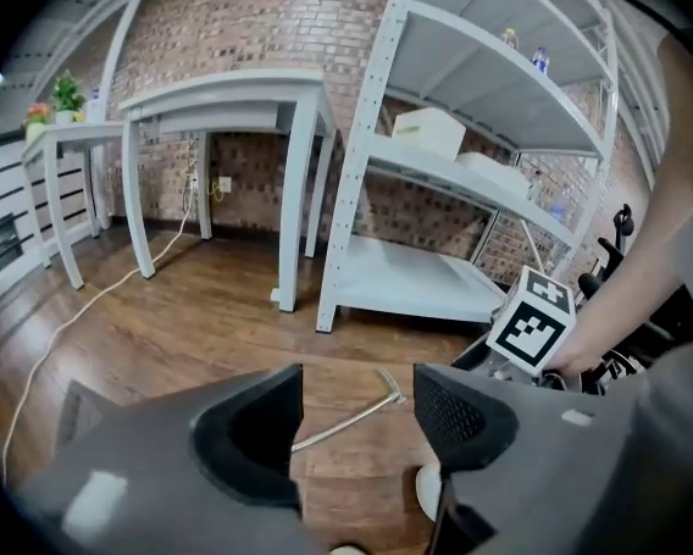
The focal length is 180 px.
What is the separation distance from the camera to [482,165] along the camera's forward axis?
1.415 ft

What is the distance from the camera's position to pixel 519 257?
1.096 metres

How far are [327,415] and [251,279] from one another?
656 mm

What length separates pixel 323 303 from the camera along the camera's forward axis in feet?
1.846

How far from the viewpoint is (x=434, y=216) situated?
3.321 feet

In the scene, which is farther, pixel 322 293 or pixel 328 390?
pixel 322 293

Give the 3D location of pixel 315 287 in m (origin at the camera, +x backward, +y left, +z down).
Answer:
(-0.859, 0.146, 0.046)

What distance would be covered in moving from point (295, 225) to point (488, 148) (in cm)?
118.8

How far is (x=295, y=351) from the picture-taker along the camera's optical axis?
54.2 centimetres

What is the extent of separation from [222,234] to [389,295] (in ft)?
3.757

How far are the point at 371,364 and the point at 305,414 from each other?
0.251m

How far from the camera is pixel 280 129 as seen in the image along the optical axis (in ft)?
1.508

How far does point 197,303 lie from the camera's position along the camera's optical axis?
610 millimetres

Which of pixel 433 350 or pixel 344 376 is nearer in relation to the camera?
pixel 344 376

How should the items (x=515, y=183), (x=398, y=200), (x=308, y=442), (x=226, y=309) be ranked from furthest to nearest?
(x=398, y=200) → (x=226, y=309) → (x=515, y=183) → (x=308, y=442)

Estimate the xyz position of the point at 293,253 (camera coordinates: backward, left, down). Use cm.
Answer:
(-55.8, 16.4, -7.5)

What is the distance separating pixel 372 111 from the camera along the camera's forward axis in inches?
12.32

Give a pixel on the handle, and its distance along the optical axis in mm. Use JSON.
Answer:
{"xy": [355, 417], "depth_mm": 388}
